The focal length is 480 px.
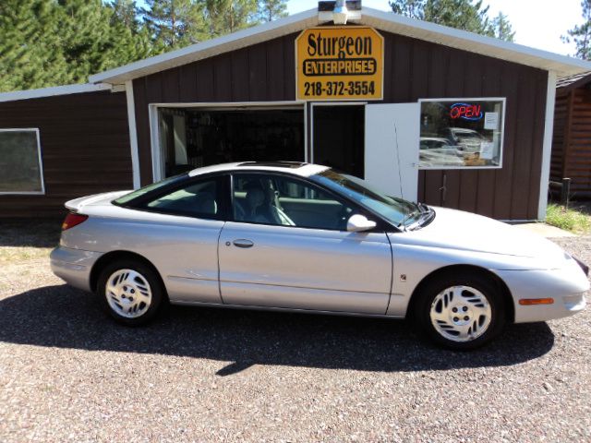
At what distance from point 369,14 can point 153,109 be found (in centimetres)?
429

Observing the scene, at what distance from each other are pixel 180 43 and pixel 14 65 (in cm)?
1671

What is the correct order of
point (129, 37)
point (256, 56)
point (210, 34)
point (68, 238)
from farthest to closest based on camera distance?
point (210, 34) > point (129, 37) > point (256, 56) > point (68, 238)

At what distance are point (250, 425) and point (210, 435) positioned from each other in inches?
9.8

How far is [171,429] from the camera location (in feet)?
9.43

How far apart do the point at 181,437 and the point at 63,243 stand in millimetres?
2495

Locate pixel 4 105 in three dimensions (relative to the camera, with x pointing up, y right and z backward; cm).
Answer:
(229, -575, -949)

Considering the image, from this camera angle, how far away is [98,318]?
459cm

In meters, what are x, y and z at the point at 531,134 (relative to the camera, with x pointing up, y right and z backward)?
(1.57, 4.24, -8.65)

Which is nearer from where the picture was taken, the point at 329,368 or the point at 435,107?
the point at 329,368

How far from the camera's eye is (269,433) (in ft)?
9.34

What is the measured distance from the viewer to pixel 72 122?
945cm

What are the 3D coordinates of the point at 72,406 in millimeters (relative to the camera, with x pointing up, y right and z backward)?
(-1200, -1445, -3117)

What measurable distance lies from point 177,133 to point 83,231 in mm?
6764

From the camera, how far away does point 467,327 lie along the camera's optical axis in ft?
12.3

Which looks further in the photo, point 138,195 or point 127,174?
point 127,174

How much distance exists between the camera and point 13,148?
382 inches

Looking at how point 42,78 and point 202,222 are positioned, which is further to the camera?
point 42,78

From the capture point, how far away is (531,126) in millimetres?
8609

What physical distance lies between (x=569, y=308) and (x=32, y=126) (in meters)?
9.69

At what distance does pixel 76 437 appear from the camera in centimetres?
280

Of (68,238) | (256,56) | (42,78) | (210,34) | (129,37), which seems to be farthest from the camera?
(210,34)

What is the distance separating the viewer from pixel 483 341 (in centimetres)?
376
